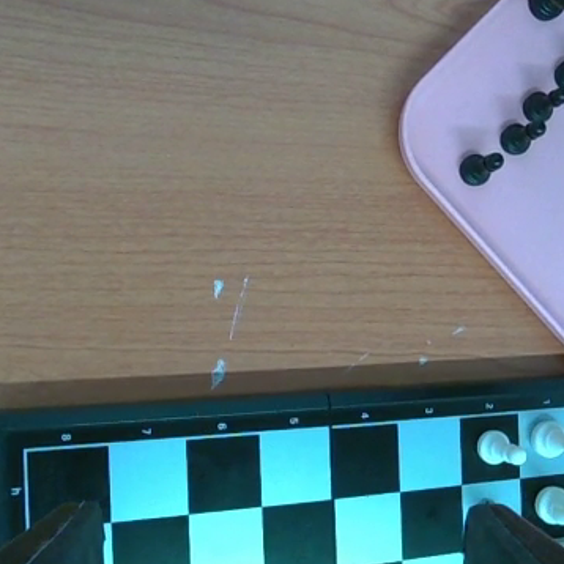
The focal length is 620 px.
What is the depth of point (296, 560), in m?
0.269
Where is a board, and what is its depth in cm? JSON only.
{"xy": [284, 556], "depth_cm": 26.8}
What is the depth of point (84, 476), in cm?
24.9
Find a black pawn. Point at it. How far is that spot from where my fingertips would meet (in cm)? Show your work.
Where the fingertips would meet: pixel (285, 541), depth ≈ 9.5 cm
Black pawn: pixel (478, 167), depth ≈ 30.1 cm
Ahead = object depth − fingertip depth = 30.1 − 9.5 = 20.6 cm
Right of the fingertips ≈ 9.6 cm
Down from the fingertips ≈ -10.9 cm
Distance = √(ahead² + right² + down²) = √(20.6² + 9.6² + (-10.9)²) = 25.2 cm
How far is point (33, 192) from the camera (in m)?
0.261
